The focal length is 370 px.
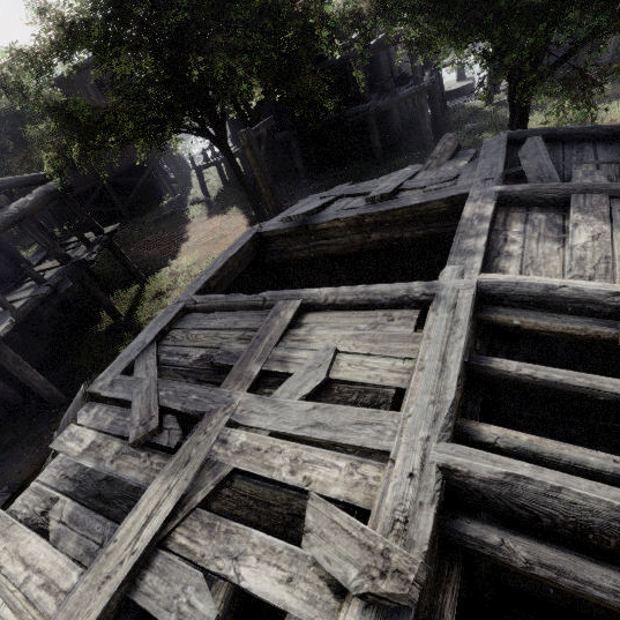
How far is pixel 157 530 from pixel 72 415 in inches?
172

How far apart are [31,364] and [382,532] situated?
47.9 ft

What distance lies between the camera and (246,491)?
316cm

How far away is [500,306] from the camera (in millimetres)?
4141

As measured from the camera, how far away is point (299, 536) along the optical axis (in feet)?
8.87

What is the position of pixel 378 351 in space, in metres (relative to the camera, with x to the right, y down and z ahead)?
(0.72, 0.46, 3.99)

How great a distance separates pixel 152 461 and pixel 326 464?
1.99m

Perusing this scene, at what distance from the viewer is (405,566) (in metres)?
2.06

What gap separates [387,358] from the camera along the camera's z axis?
152 inches

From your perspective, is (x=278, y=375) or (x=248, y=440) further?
(x=278, y=375)

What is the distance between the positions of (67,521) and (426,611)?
3.48 m

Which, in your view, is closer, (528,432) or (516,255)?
(516,255)

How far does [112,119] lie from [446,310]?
1489cm

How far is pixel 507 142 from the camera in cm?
691

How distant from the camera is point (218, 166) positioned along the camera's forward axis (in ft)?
84.0

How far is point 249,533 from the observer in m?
2.79

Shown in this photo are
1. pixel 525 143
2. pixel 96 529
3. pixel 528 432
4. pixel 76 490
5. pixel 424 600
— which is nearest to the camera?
pixel 424 600

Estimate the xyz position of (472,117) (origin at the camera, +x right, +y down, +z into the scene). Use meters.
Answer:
(8.44, -10.00, 20.58)

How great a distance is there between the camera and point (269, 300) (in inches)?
214

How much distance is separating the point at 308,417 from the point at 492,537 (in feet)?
5.46

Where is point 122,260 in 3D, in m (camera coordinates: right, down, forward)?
(-7.98, -2.08, 15.43)

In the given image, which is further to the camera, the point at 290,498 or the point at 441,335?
the point at 441,335

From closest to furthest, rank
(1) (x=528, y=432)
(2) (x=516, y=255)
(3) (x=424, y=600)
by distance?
(3) (x=424, y=600) → (2) (x=516, y=255) → (1) (x=528, y=432)
